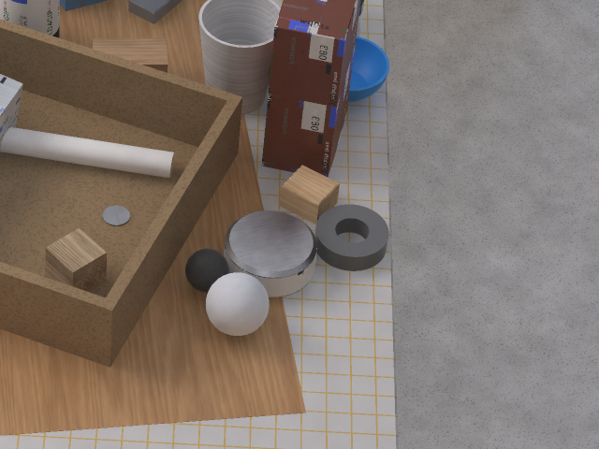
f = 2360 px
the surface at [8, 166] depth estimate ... 7.4 feet
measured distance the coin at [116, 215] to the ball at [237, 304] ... 0.6 feet
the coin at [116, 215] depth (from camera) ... 7.2 feet
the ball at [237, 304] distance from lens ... 6.8 feet
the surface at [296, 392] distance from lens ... 6.8 feet
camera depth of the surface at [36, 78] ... 7.5 feet
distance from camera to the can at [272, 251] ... 7.0 feet
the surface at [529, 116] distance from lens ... 12.3 feet
